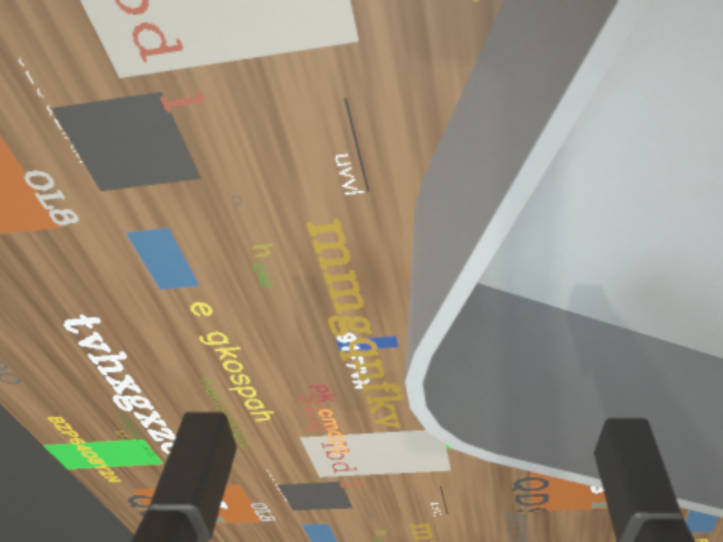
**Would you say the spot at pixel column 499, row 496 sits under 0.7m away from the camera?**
yes

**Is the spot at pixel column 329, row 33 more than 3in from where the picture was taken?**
yes

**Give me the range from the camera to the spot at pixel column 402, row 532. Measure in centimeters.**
around 32.0cm

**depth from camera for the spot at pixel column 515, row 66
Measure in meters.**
around 0.108m

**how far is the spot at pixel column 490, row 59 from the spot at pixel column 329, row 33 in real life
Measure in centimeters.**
around 4.1cm

